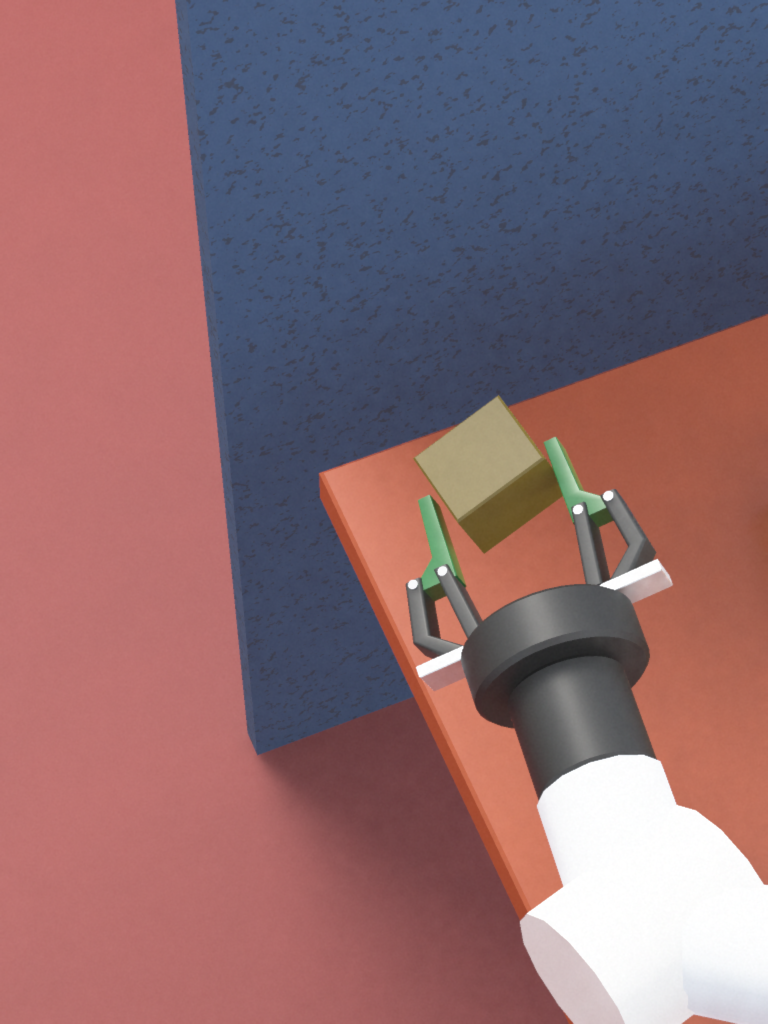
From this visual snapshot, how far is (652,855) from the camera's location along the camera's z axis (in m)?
1.17

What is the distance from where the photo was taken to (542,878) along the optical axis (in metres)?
1.41

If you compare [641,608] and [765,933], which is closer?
[765,933]

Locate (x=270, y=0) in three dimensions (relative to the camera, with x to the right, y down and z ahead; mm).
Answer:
(-56, -254, 1404)

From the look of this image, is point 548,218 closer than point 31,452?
Yes

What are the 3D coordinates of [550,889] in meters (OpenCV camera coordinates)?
(0.083, 0.188, 1.405)

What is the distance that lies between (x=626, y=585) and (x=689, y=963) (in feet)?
0.60

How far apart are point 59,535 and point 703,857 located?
112.1 cm

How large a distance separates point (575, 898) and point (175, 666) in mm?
1018

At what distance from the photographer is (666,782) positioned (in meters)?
1.20

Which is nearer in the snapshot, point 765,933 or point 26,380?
point 765,933

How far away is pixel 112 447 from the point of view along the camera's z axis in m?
2.25

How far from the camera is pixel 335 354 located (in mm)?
1696

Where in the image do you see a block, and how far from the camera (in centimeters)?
[490,474], 128.4 centimeters

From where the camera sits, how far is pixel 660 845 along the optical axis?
3.834ft

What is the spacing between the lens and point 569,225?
1.68 m

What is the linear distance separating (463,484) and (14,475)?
1.00 metres

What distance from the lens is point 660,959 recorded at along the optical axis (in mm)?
1143
